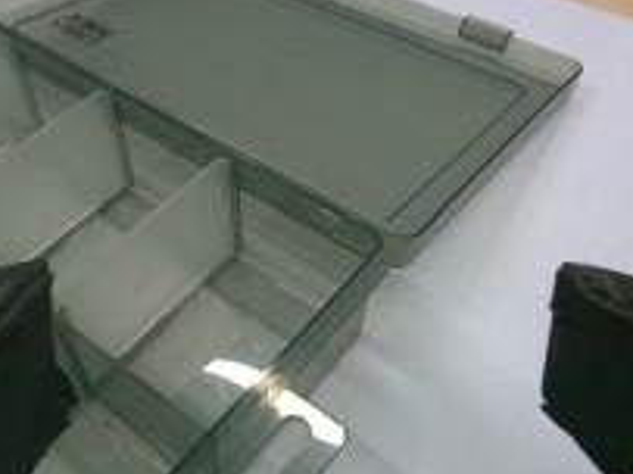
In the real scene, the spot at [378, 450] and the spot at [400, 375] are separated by 0.9 inches, point to point.
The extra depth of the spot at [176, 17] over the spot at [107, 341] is 4.8 inches.
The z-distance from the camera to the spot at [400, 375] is 7.4 inches.
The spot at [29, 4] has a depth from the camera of 10.9 inches.
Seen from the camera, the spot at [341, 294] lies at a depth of 6.0 inches.
